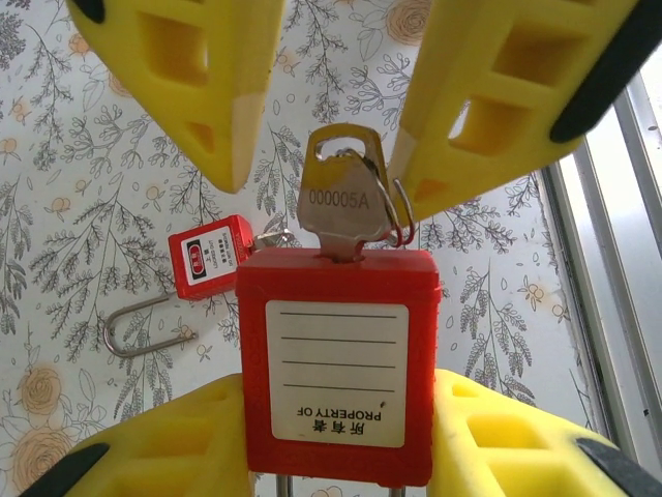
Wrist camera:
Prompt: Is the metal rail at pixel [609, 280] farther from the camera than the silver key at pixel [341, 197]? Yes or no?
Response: yes

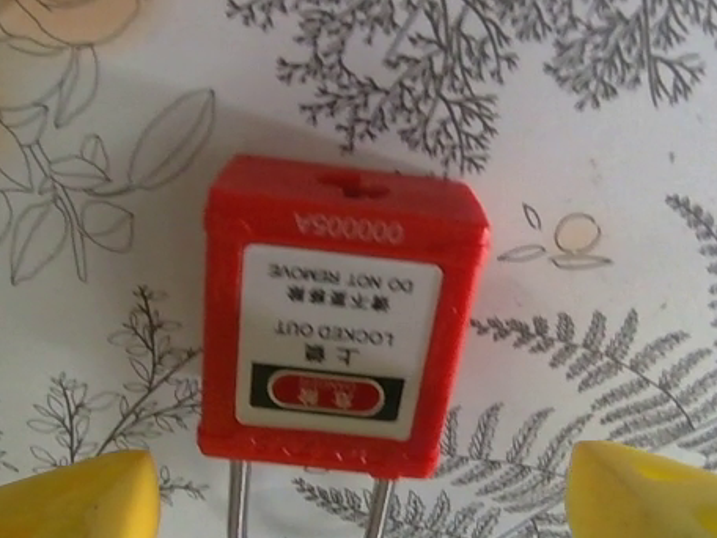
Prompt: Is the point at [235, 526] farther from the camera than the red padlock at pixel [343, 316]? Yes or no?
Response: yes

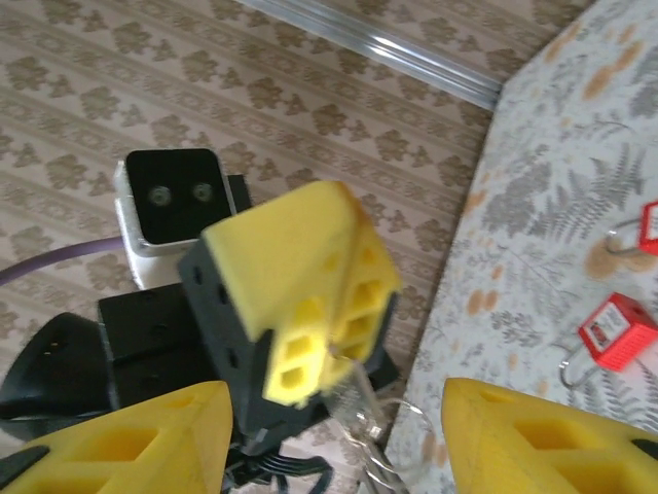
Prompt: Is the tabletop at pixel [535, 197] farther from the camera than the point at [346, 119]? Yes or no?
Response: no

